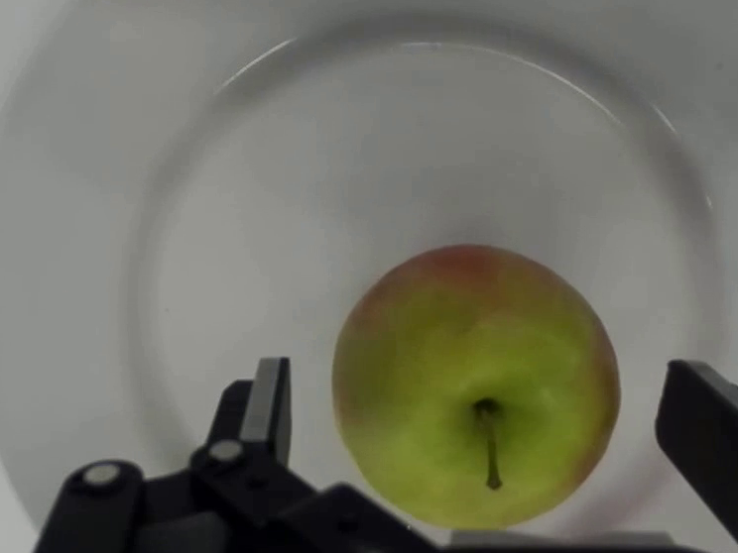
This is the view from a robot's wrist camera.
[request] Tell me how far into the scene the spot at pixel (679, 92) sits, measured from the camera. Use inches. Reply in plain English.
[reply] It's roughly 8.0 inches from the lens.
[request] Tell me how far into the scene the white plate at (239, 242) sits, measured from the camera. Use inches. Reply in plain English.
[reply] It's roughly 8.1 inches from the lens.
[request] Tell me how far into the scene the spot at pixel (107, 58) sits, measured from the camera. Use inches. Reply in plain English.
[reply] It's roughly 7.7 inches from the lens.
[request] Tell me how far into the scene the spot at pixel (163, 348) sits, measured from the camera. Use inches. Reply in plain English.
[reply] It's roughly 8.3 inches from the lens.
[request] Tell me how far into the scene the spot at pixel (274, 483) sits, measured from the camera. Use inches. Reply in plain English.
[reply] It's roughly 4.1 inches from the lens.
